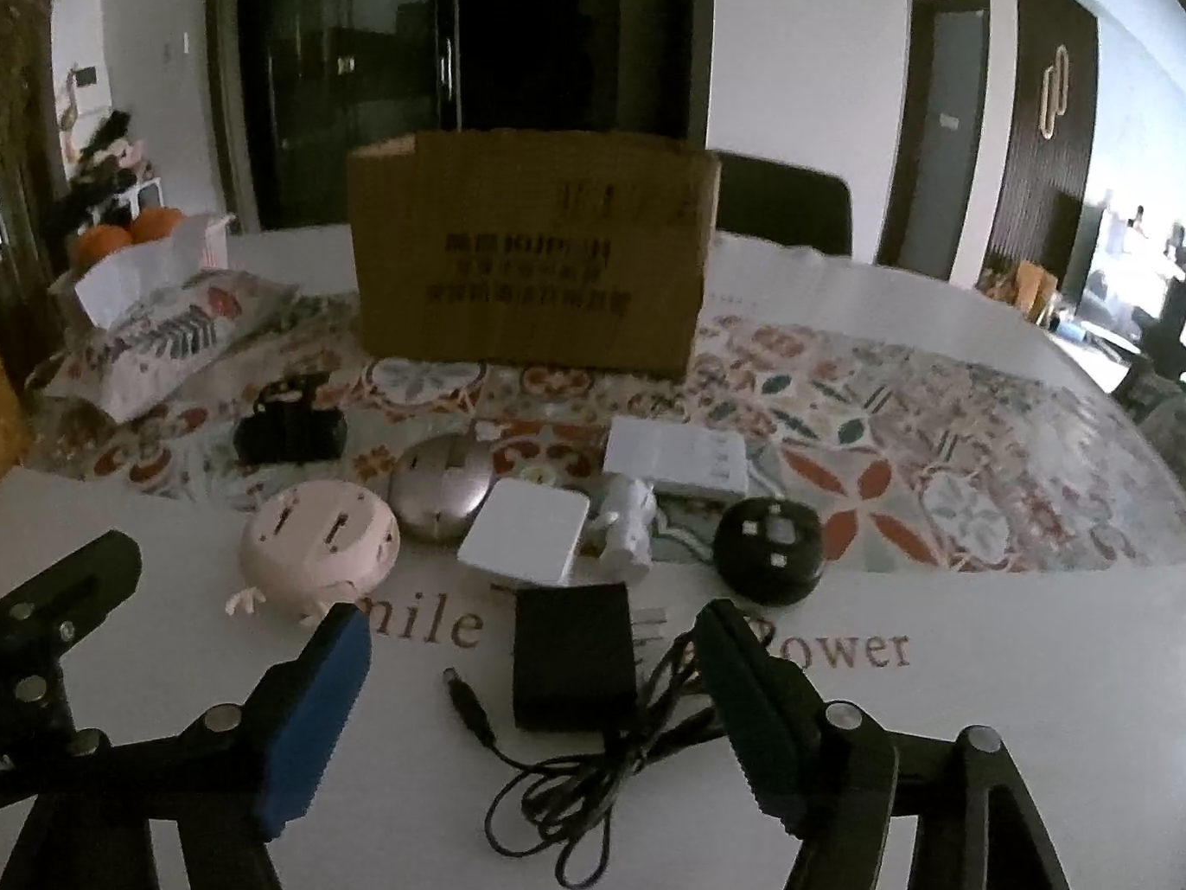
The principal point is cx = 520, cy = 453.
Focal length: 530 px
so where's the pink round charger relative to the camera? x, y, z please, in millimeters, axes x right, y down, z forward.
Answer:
(-83, 30, 197)
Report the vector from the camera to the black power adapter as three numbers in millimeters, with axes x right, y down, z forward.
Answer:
(14, 62, 169)
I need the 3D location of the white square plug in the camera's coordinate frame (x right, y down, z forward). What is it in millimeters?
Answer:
(-2, 26, 220)
